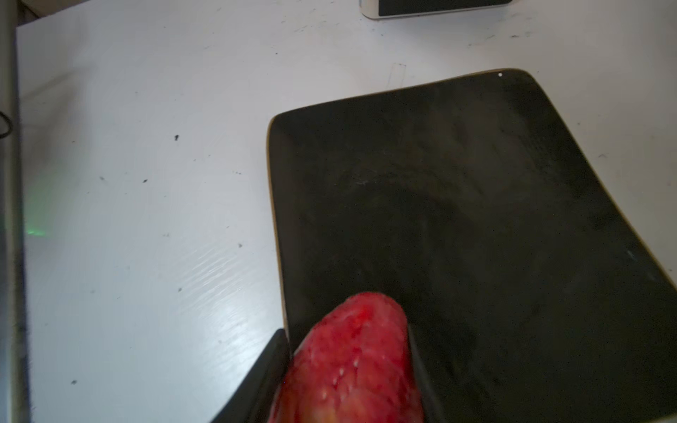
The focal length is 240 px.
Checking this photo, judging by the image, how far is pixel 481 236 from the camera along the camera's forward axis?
5.72 inches

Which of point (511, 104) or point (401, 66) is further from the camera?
point (401, 66)

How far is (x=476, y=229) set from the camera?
0.147 meters

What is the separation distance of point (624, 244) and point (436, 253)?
105mm

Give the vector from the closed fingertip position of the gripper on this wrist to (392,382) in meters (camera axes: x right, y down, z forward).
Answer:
(0.014, -0.004, -0.028)

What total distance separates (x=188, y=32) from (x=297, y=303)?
0.285 meters

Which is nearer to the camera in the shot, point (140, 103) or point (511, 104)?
point (511, 104)

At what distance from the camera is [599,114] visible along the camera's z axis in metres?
0.187

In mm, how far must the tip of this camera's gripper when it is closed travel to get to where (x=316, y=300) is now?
41

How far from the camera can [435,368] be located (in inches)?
2.62

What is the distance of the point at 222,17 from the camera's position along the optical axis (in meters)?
0.254

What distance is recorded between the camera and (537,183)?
0.504ft

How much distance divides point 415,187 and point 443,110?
0.205ft

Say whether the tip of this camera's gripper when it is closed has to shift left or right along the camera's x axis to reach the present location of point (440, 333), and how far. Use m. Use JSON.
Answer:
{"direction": "right", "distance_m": 0.052}

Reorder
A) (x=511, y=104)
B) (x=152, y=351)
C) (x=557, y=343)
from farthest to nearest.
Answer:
(x=511, y=104) > (x=152, y=351) > (x=557, y=343)

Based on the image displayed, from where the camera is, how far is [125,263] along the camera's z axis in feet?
0.531

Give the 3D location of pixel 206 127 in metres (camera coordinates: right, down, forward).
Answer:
(-0.119, -0.062, 0.201)

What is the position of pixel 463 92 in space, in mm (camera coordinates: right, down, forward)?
(88, -79, 178)

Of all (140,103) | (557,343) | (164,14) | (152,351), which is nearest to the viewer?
(557,343)

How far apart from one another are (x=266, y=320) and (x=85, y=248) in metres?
0.142

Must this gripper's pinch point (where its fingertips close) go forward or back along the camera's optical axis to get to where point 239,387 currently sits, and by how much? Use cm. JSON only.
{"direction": "back", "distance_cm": 3.3}

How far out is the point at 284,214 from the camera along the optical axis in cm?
15.0

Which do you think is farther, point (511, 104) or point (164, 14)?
point (164, 14)

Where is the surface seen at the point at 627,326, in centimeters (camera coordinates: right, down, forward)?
(14.3, 5.8, 12.0)

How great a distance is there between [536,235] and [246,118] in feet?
0.740

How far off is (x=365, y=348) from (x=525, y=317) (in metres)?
0.104

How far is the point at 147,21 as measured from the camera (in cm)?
25.7
